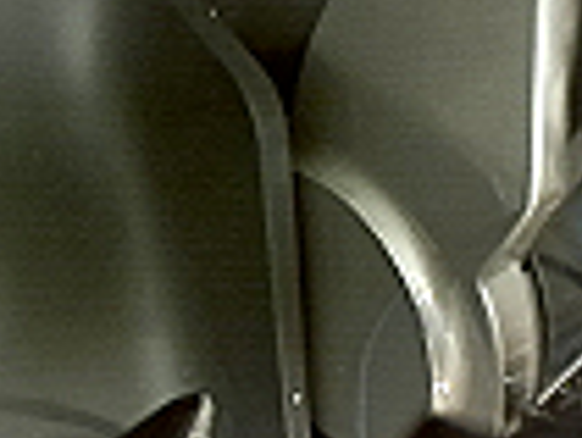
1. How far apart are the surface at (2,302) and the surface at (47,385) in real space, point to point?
Best guess: 3.1 cm.
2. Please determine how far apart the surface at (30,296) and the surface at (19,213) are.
Just about 2.5 cm.
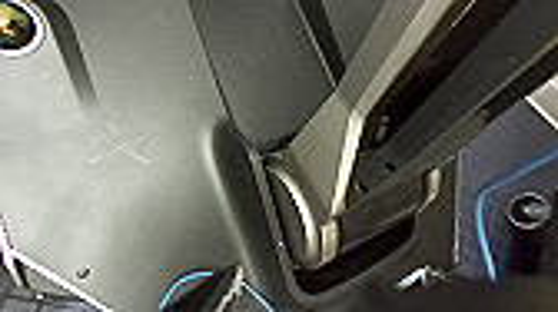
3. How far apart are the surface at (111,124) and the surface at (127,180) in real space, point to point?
Best guess: 5.9 cm.
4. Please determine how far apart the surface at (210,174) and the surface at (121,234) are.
Just about 10.4 cm.
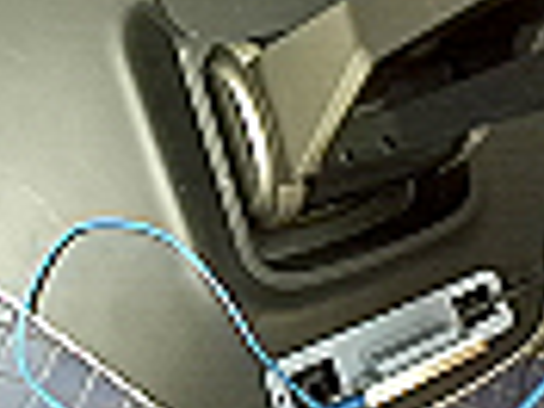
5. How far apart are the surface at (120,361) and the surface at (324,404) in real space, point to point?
Best guess: 14.9 cm.
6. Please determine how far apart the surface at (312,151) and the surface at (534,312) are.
Just about 29.6 cm.
